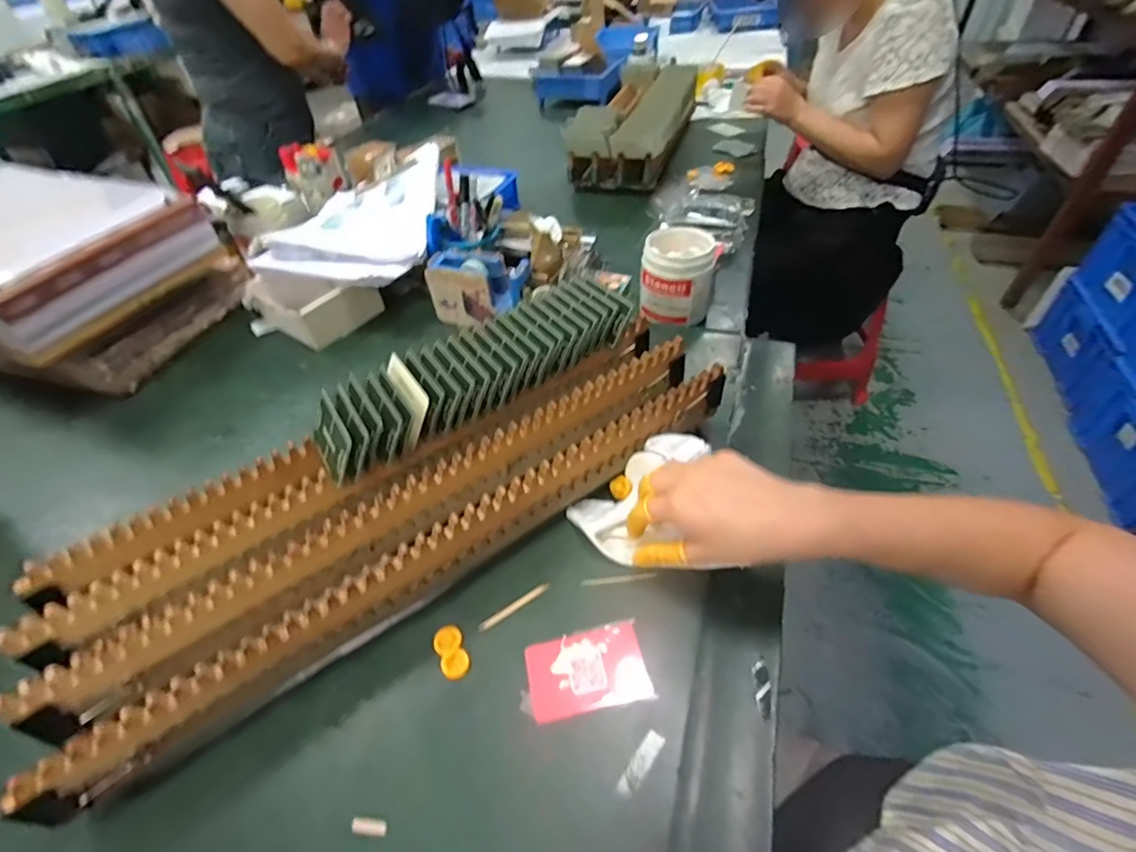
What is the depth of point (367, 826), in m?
0.323
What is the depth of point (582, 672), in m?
0.382
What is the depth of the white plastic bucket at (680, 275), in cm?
69.1
